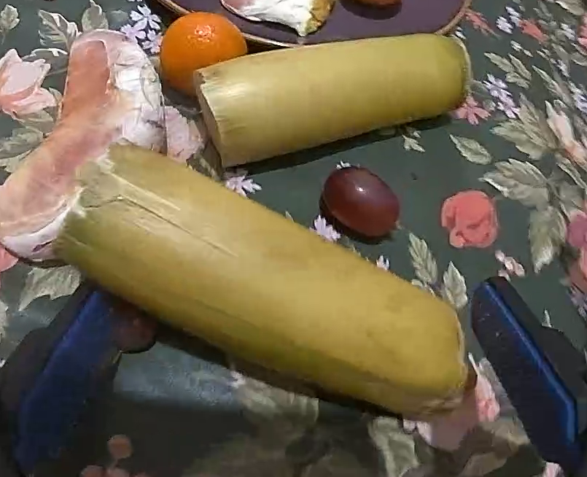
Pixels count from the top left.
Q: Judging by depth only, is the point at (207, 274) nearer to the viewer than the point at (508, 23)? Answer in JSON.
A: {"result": true}
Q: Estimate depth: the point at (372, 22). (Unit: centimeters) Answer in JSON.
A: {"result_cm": 20}
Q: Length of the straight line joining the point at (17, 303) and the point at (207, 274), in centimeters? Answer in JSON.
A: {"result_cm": 7}
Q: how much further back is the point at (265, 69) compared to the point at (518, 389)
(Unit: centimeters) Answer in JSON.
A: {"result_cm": 5}
